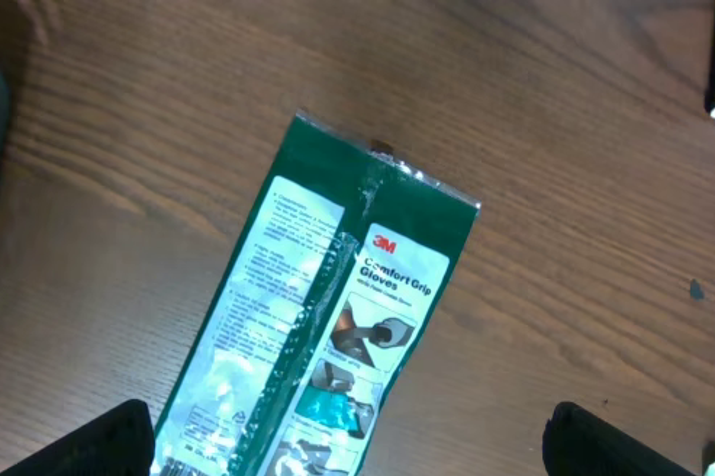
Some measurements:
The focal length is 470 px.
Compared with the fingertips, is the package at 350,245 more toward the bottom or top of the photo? top
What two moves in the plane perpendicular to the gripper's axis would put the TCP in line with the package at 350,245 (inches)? right 0.1, down 2.1
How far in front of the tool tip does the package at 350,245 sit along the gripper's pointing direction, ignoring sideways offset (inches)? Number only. 8.2
